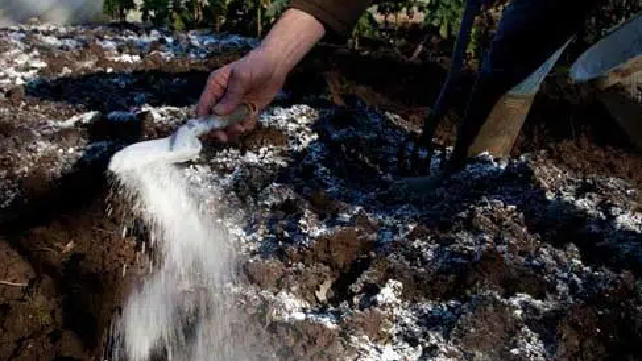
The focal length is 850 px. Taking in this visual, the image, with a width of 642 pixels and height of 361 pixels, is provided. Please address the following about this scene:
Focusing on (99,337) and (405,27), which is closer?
(99,337)

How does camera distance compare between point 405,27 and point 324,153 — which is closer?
point 324,153

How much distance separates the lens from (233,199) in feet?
9.79

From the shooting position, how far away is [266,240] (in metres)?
2.71

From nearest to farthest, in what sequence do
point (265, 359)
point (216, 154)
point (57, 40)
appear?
point (265, 359) → point (216, 154) → point (57, 40)

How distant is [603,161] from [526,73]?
20.6 inches

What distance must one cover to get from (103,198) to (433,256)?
3.56ft

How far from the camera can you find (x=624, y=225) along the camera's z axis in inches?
109

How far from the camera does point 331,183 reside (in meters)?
3.15

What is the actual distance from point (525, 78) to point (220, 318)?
4.65 feet

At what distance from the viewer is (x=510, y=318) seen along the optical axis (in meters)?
2.29

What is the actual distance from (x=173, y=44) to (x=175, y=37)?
0.16 meters

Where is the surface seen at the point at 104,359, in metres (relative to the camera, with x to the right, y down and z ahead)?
(-0.53, 0.44, 2.10)

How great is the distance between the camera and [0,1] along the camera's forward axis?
530 centimetres

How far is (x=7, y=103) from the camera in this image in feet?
12.3

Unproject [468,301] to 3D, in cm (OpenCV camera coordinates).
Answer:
(41, 34, 237)

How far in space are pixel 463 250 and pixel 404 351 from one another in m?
0.52

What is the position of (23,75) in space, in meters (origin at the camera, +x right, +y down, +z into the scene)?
(-1.42, -0.50, 4.12)

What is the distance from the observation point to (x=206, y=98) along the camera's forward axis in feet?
7.77

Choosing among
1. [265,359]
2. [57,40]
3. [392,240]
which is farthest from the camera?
[57,40]

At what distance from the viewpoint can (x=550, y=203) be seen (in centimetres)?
292

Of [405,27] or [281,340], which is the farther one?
[405,27]

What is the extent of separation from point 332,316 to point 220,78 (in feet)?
2.36
